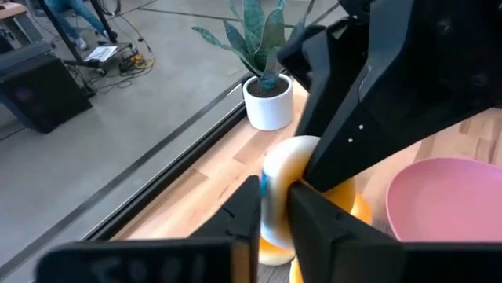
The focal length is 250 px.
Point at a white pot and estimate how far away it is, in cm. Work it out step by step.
Position in the image: (271, 109)
Opposite edges: (245, 105), (293, 100)
Apparent span = √((293 − 245)² + (105 − 100)²) = 48 px
Real span ≈ 9.0 cm
Distance from the camera = focal length × real span ÷ apparent span = 250 × 9.0 ÷ 48 = 46.9 cm
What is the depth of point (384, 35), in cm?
9.4
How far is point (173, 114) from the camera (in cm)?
217.4
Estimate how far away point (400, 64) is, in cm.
9.0
